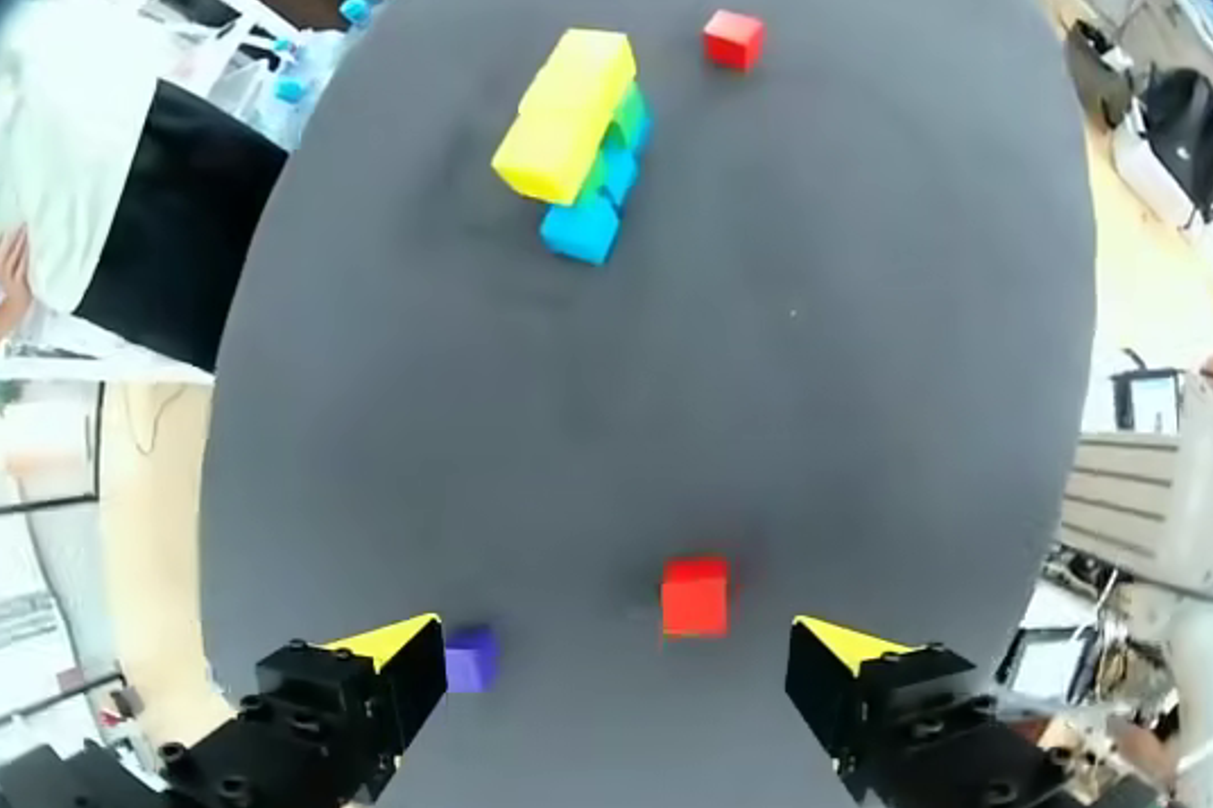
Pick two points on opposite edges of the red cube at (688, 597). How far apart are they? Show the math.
True span ≈ 3.3 cm
Opposite edges: (661, 597), (727, 597)
Span in the image = 727 − 661 = 66 px
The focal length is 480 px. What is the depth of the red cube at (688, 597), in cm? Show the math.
Depth = focal length × true span / span in the image = 480 × 3.3 / 66 = 24.0 cm
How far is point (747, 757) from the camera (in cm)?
25.3
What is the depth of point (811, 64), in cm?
22.6
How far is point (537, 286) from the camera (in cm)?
26.8
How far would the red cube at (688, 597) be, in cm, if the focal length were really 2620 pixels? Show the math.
Depth = focal length × true span / span in the image = 2620 × 3.3 / 66 = 131.0 cm
